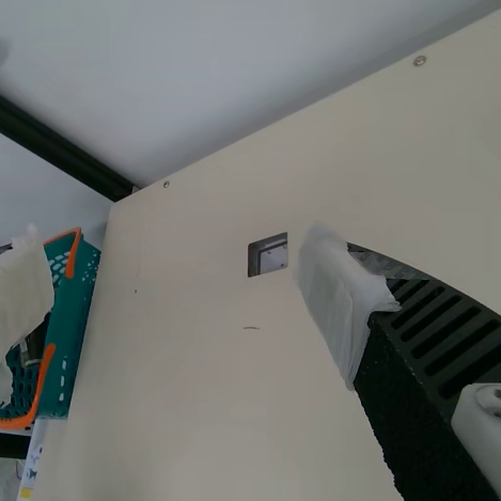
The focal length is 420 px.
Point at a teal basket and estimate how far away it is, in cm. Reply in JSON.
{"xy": [43, 392], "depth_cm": 69.1}
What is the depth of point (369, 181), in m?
0.488
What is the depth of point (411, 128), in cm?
47.4
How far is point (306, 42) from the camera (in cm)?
57.4
